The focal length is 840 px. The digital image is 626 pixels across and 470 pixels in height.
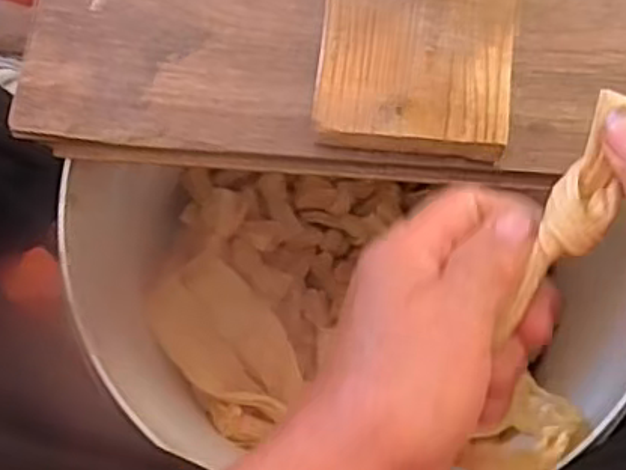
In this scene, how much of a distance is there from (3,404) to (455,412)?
7.70 inches

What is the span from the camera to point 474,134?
375 millimetres

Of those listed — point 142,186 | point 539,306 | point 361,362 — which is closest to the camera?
point 361,362

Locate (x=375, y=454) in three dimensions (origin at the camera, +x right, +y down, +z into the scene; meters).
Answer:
(0.019, 0.064, 0.251)

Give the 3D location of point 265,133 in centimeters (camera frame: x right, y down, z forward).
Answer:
(-2.2, -4.8, 39.7)

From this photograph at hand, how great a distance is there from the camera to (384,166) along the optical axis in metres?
0.398

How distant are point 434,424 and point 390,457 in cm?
1.6

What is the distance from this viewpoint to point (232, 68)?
407mm

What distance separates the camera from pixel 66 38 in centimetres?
40.9

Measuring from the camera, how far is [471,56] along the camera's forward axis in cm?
38.2

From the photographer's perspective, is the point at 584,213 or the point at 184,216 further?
the point at 184,216

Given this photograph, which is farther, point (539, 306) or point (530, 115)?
point (530, 115)

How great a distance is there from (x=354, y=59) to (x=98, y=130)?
121 millimetres

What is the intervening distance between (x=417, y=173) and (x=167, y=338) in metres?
0.185

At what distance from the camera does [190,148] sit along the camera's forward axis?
396 millimetres

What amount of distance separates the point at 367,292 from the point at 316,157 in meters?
0.135

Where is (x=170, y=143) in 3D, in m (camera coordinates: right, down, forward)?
(-0.066, -0.042, 0.395)

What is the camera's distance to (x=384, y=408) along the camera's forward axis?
0.819 ft

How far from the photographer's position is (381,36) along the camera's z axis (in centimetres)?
38.4

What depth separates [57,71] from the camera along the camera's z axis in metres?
0.401

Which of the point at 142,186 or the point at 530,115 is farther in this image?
the point at 142,186

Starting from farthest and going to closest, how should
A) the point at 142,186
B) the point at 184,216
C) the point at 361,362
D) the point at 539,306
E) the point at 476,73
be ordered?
the point at 184,216 → the point at 142,186 → the point at 476,73 → the point at 539,306 → the point at 361,362

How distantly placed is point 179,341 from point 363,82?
7.93 inches
